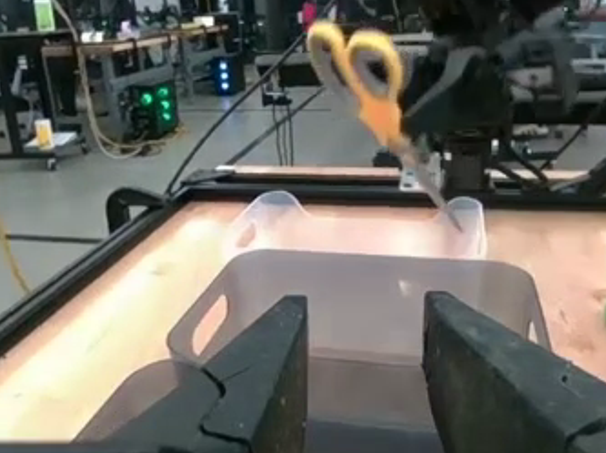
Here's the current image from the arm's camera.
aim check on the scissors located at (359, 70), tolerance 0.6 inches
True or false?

false

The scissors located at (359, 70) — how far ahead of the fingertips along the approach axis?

approximately 29.9 centimetres

